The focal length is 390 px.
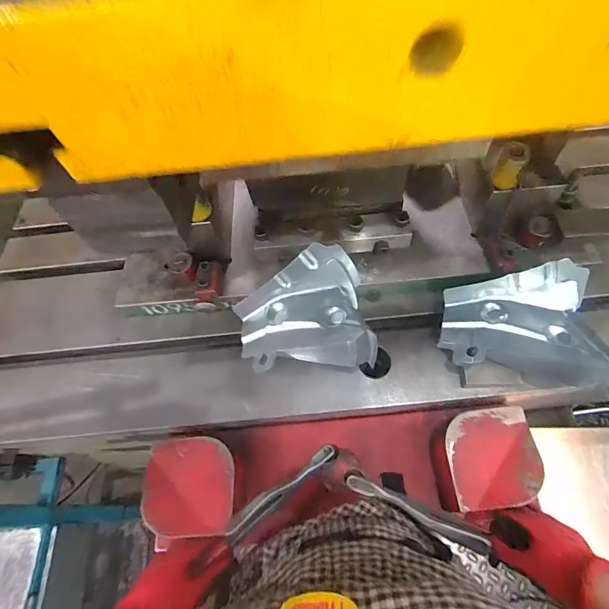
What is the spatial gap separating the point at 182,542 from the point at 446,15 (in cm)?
57.0

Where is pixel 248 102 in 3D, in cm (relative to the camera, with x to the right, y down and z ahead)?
(-2.8, -10.1, 18.6)

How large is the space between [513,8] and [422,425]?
22.89 inches

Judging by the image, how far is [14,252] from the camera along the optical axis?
0.754 meters

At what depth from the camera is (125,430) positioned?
0.619m

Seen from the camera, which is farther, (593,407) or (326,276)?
(593,407)

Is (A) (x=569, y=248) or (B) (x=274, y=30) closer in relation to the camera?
(B) (x=274, y=30)

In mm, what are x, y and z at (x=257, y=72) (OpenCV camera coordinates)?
(-22, -108, 171)

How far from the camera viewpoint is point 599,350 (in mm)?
505

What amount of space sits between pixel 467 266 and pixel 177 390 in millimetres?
505

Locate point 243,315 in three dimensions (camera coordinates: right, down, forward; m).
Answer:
(-0.094, 0.014, 0.617)

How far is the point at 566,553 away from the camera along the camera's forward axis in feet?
1.339

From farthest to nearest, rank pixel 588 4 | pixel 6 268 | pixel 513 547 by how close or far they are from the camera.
1. pixel 6 268
2. pixel 513 547
3. pixel 588 4

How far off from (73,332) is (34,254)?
204 millimetres

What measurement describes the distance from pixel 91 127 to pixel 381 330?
492 mm

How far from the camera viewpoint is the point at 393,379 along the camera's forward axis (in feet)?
1.953

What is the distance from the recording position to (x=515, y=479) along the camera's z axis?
508mm

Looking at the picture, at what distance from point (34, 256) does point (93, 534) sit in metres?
0.954

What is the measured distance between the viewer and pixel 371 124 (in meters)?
0.200

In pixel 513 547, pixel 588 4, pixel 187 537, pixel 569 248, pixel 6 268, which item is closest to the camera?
pixel 588 4

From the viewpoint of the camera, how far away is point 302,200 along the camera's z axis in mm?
625

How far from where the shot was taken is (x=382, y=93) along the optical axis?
0.183 metres

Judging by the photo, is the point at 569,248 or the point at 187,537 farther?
the point at 569,248
